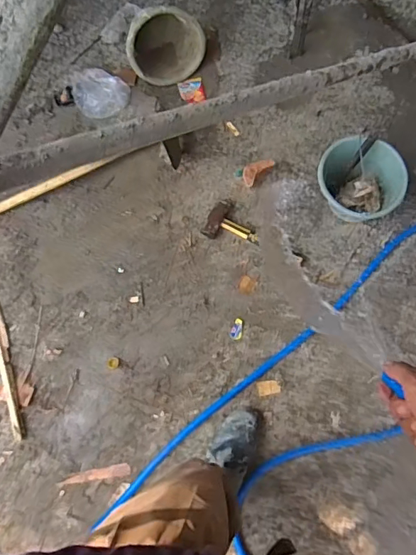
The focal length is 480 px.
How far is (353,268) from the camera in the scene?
53.30 inches

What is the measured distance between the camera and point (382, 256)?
1357 mm

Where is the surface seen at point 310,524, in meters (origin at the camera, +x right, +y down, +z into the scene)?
(0.257, 0.603, 1.239)

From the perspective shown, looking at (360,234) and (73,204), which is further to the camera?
(73,204)

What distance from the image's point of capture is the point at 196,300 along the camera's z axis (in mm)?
1426

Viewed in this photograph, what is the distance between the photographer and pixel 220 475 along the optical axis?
89.0 centimetres

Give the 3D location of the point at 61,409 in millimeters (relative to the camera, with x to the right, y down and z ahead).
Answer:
(-397, 355, 1394)

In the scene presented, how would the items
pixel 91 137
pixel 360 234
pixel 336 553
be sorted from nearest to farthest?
pixel 91 137 < pixel 336 553 < pixel 360 234

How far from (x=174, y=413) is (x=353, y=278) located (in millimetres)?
618

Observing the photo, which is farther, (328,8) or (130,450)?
(328,8)

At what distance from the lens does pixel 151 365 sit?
138.3cm

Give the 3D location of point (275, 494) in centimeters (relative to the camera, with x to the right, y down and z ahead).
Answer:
(17.5, 54.2, 126.1)

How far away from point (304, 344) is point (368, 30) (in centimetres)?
112.6

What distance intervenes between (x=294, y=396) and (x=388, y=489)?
32.7cm

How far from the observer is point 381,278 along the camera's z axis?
4.428ft

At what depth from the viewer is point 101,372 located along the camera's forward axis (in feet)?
4.610

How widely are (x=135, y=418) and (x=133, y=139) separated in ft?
3.694

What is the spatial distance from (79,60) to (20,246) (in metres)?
0.726

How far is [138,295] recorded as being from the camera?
144.0 cm

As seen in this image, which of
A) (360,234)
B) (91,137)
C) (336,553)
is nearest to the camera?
(91,137)

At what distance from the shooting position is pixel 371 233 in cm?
138.2

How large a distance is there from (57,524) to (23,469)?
0.550 ft

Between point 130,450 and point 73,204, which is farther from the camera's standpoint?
point 73,204
